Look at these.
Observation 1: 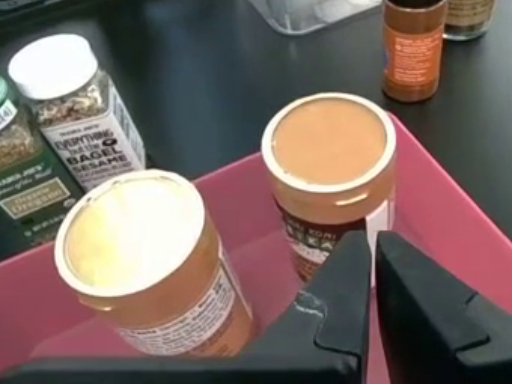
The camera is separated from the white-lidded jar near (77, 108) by 0.302 m.
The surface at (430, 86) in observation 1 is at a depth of 0.360 m.
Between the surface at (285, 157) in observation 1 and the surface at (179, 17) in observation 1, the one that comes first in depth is the surface at (285, 157) in observation 1.
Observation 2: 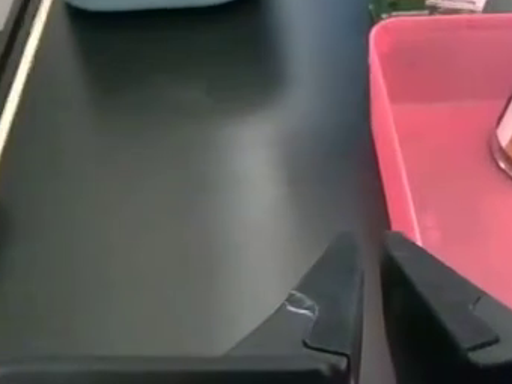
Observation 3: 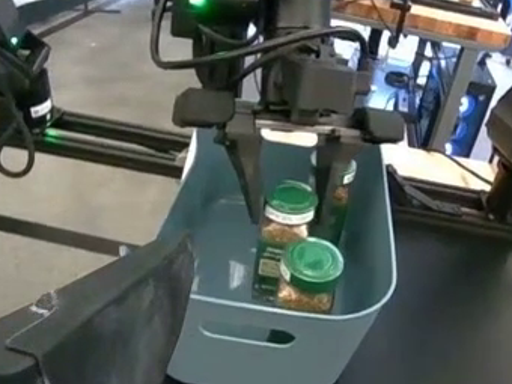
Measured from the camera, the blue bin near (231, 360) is 0.345 m away.
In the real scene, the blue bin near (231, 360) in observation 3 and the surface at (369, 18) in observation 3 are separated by 1.306 m, point to point.
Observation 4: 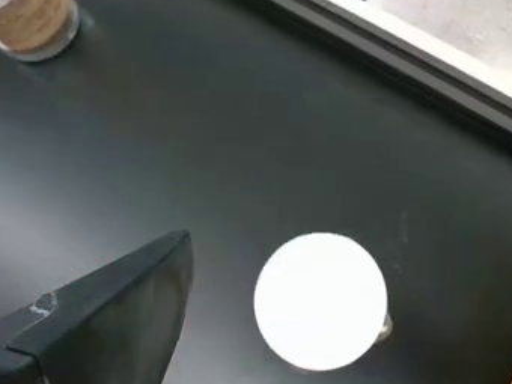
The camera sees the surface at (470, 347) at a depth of 0.248 m.
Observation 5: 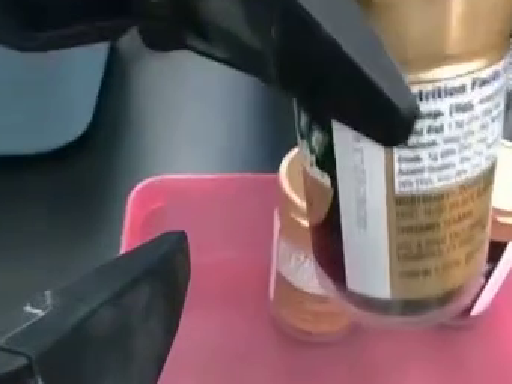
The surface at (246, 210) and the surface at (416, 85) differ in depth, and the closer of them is the surface at (416, 85).
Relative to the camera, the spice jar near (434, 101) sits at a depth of 0.094 m.
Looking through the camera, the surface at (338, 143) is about 0.103 m away.
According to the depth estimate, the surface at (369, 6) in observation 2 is 0.360 m from the camera.
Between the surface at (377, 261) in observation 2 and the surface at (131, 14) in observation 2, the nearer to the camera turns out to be the surface at (377, 261) in observation 2.
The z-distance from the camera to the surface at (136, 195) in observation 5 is 0.288 m.
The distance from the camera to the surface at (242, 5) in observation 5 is 0.095 m.
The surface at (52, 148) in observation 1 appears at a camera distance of 0.318 m.
